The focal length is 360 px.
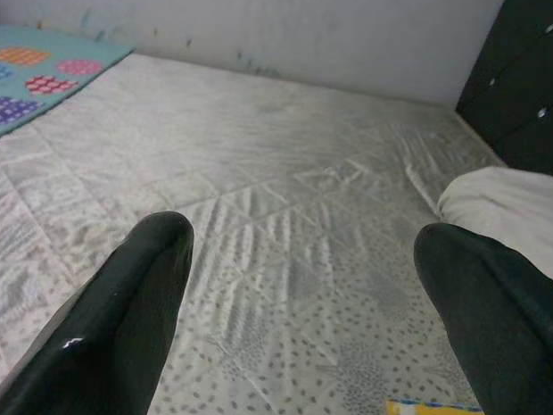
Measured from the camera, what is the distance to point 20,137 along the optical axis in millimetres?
767

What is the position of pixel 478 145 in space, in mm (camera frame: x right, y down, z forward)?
(635, -194, 1126)

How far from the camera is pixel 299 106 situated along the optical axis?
1.15 meters

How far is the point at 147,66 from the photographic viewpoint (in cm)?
122.3

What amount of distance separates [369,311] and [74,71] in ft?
3.50

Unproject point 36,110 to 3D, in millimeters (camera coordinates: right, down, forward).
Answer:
(-568, -230, 865)

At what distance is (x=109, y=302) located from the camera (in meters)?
0.06

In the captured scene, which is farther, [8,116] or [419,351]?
[8,116]

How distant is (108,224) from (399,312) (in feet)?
1.59

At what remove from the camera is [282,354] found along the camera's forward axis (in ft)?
1.52

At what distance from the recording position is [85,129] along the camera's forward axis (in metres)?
0.83

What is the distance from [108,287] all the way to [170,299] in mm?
23

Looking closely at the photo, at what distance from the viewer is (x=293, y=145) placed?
3.060 feet

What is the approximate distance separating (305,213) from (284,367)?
324 mm

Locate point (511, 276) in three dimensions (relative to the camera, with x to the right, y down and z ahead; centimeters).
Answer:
(4.5, 1.3, 6.8)

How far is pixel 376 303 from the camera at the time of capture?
21.91 inches

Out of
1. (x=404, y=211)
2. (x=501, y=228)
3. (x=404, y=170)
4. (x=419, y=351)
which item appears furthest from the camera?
(x=404, y=170)

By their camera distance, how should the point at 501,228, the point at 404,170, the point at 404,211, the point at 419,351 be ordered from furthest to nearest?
the point at 404,170, the point at 404,211, the point at 501,228, the point at 419,351

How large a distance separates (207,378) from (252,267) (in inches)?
7.47

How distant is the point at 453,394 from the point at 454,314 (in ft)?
1.54

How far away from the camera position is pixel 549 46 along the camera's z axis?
37.17 inches

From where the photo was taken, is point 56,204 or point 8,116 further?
point 8,116

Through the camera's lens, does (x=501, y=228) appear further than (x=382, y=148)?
No
